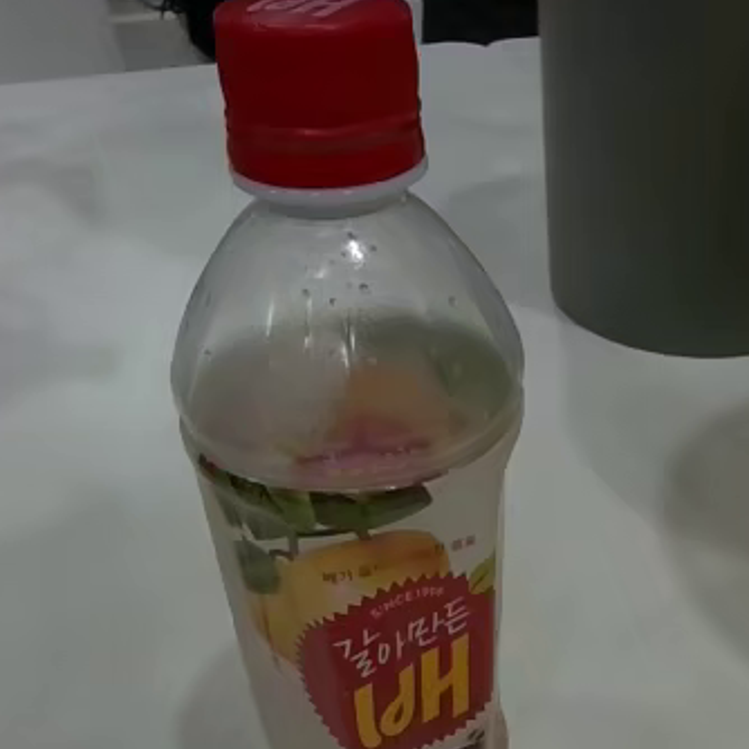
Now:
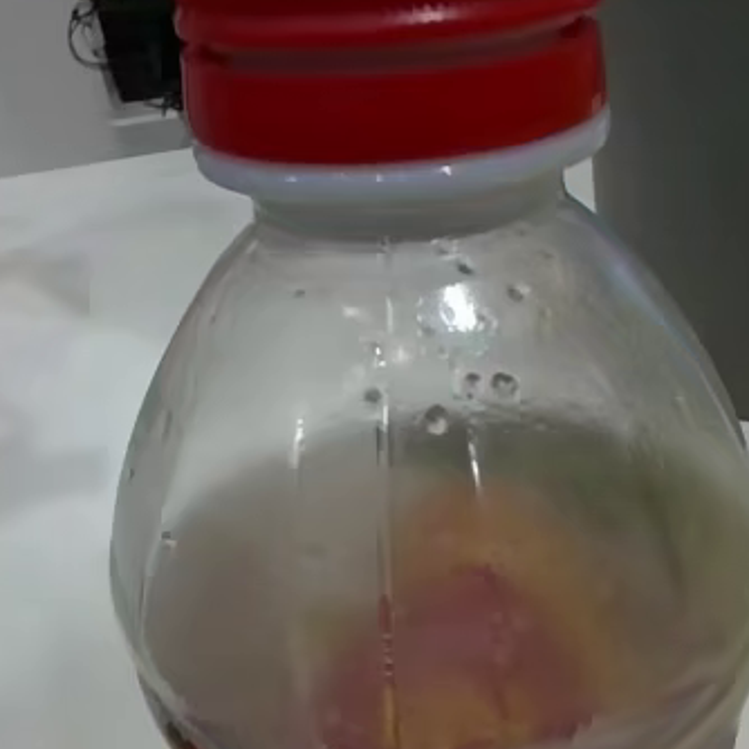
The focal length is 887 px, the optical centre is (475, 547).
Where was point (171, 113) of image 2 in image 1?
[169, 15]
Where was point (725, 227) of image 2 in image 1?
[640, 188]
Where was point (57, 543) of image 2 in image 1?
[76, 416]
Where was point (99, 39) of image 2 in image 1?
out of view
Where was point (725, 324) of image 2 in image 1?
[639, 269]
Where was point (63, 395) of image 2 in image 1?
[77, 294]
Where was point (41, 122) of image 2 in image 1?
[35, 14]
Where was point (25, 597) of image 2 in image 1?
[51, 456]
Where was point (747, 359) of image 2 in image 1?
[657, 300]
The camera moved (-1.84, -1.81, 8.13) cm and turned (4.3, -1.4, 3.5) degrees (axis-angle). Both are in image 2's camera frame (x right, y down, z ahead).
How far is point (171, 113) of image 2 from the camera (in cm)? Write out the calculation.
Same point in image 1: (169, 15)
Lens distortion: too large to triangulate
Estimated depth ~ 247.0 cm
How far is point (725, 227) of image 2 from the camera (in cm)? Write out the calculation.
Same point in image 1: (640, 188)
Lens distortion: small
With the camera's turn undone = (640, 188) rotated by (-4.3, 1.4, -3.5) degrees = (638, 252)
Disparity in x = 638 - 725 = -87 px
Pixels from centre = 638 - 475 = 163 px
Depth = (focal length * move right - pixels from centre * move ahead) / disparity = (887 * (-1.84) - 163 * 8.13) / (-87) = (-1632.08 - 1325.19) / (-87) = -2957.27 / (-87) = 34.0 cm
